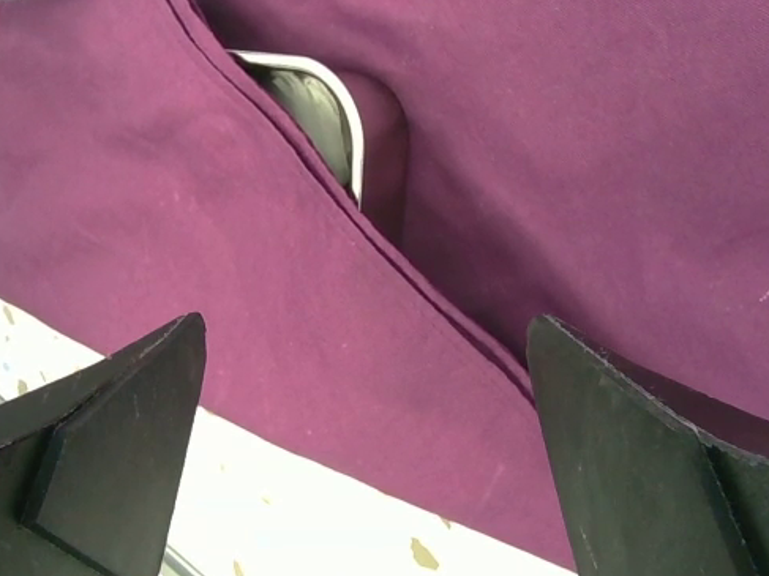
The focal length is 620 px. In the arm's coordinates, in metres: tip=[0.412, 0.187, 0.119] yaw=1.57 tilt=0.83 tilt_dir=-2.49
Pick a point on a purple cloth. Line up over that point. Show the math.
Purple cloth: pixel (616, 52)
Going straight down, the gripper lands at: (522, 245)
Offset right in the image ≈ 0.029 m
Offset up in the image ≈ 0.068 m
Image right, in the arm's axes = (cos(yaw), sin(yaw)) = (cos(1.57), sin(1.57)) = (0.001, 1.000)
Image up, in the arm's axes = (-sin(yaw), cos(yaw)) = (-1.000, 0.001)
Move = offset right × image right + offset up × image up = 0.029 × (0.001, 1.000) + 0.068 × (-1.000, 0.001) = (-0.068, 0.029) m
Goal = tip + move = (0.412, 0.187) + (-0.068, 0.029) = (0.344, 0.216) m
Length of the move = √((-0.068)² + 0.029²) = 0.074 m
Lined up already (within 0.02 m)? 0.074 ≥ 0.02, so no
